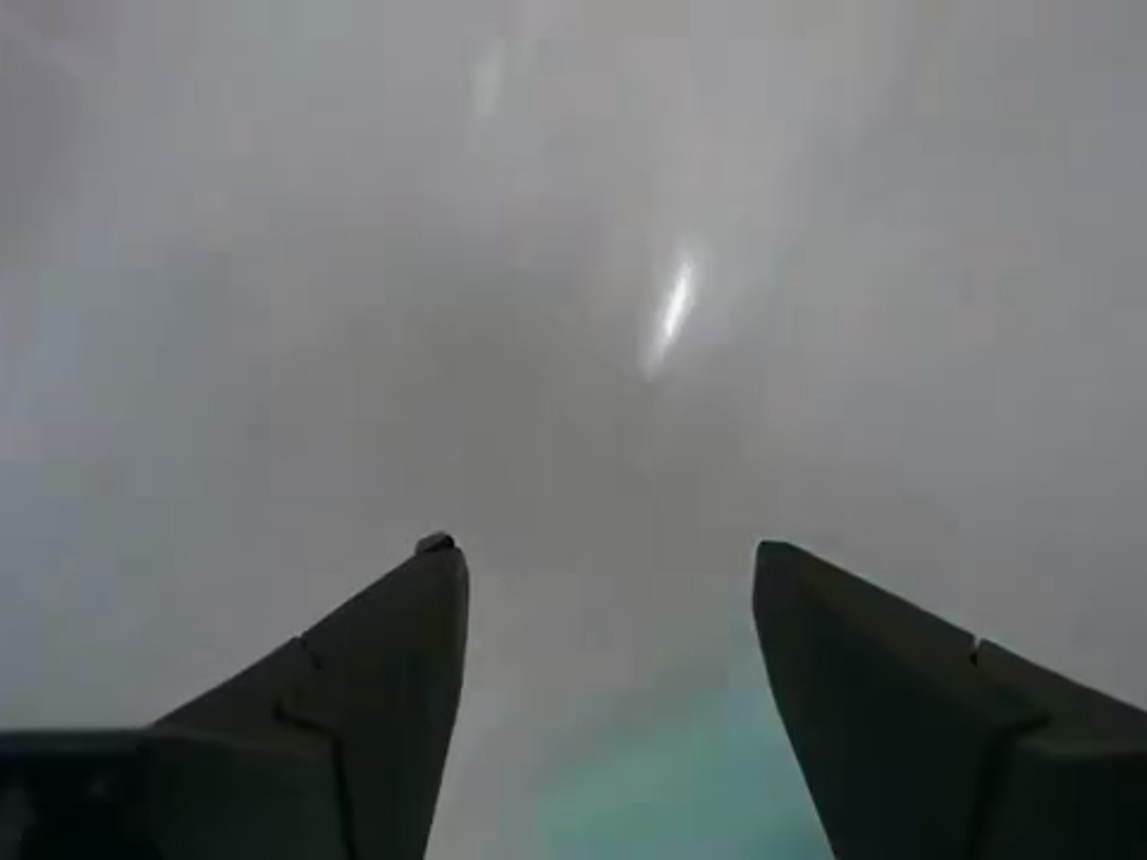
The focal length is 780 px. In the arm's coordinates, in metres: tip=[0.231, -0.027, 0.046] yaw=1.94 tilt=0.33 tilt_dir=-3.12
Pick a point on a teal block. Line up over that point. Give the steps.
Teal block: at (679, 784)
Going straight down, the gripper lands at: (557, 511)
Gap right in the picture ≈ 0.029 m
Gap up in the picture ≈ -0.066 m
Picture right, in the arm's axes = (cos(yaw), sin(yaw)) = (cos(1.94), sin(1.94)) = (-0.361, 0.933)
Picture up, in the arm's axes = (-sin(yaw), cos(yaw)) = (-0.933, -0.361)
Move = gap right · picture right + gap up · picture up = 0.029 · (-0.361, 0.933) + (-0.066) · (-0.933, -0.361) = (0.051, 0.051) m
New position = tip + move = (0.231, -0.027) + (0.051, 0.051) = (0.282, 0.024) m
Distance to move = √(0.051² + 0.051²) = 0.072 m
Lined up already (within 0.02 m)? 0.072 ≥ 0.02, so no
